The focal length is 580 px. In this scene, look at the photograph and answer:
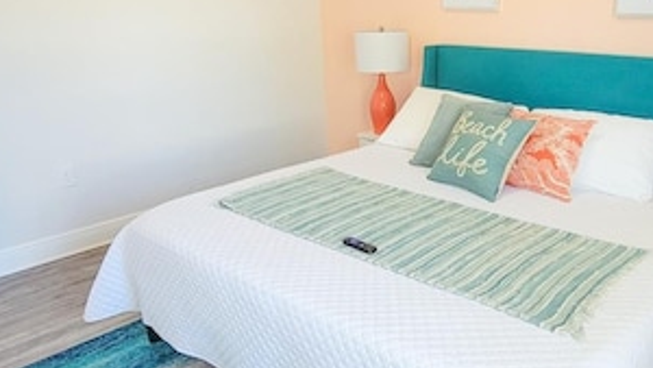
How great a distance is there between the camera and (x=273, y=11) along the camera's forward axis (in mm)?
3986

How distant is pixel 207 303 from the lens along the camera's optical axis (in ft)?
6.44

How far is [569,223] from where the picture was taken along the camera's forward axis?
201cm

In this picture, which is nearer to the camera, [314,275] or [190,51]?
[314,275]

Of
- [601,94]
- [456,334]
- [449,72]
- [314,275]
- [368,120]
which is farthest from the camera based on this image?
[368,120]

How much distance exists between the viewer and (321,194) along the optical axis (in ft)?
7.92

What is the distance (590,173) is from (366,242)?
42.2 inches

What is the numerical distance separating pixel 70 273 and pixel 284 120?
1638mm

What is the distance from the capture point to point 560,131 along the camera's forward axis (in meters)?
2.36

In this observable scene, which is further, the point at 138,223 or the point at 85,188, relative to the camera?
the point at 85,188

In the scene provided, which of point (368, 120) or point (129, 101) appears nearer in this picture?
point (129, 101)

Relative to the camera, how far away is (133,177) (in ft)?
12.0

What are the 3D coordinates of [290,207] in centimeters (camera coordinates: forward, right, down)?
(228, -12, 9)

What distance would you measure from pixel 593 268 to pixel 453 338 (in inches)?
22.1

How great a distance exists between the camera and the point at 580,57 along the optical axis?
275 centimetres

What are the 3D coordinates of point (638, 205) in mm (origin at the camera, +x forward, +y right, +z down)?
(2114, 1228, 86)

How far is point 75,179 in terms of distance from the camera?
3.46 meters

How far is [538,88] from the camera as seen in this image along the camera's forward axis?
296 cm

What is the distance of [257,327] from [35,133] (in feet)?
6.78

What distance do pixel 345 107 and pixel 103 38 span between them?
5.32 feet

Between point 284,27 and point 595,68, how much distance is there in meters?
2.16

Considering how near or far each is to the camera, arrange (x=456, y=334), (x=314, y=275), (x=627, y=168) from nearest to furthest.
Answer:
(x=456, y=334)
(x=314, y=275)
(x=627, y=168)

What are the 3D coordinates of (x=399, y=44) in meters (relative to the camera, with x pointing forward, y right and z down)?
(3.47, 0.46, -0.84)
